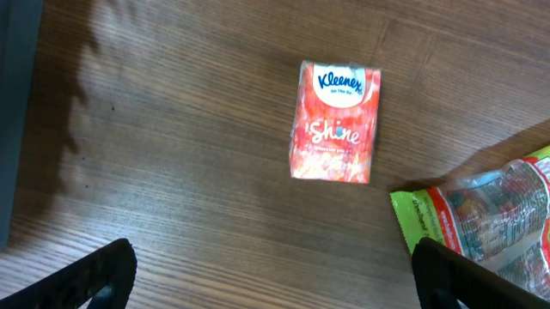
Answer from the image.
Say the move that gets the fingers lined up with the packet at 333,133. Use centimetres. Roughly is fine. Jog 4 cm right and 1 cm up.
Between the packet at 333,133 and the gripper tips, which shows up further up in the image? The packet at 333,133 is further up in the image.
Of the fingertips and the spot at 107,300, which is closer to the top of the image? The fingertips are closer to the top edge than the spot at 107,300.
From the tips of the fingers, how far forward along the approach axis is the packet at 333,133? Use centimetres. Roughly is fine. Looks like 9 cm.
